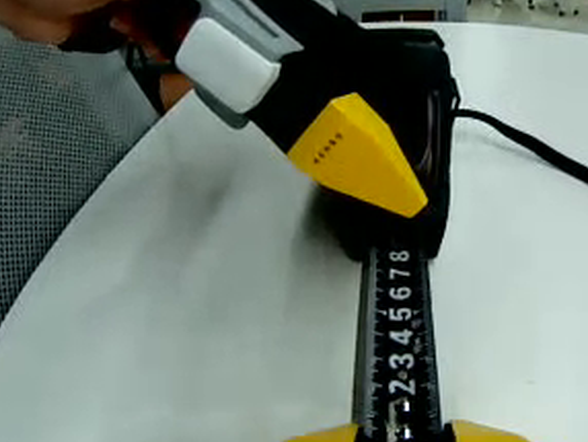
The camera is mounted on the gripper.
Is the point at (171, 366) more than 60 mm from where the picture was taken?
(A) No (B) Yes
B
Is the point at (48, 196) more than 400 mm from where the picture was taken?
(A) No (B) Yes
A
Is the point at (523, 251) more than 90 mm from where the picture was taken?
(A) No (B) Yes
B
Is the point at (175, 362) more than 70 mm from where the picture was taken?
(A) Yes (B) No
A
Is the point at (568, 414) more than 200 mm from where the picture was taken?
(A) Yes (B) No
B
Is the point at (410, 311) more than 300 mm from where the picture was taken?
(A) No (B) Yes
A
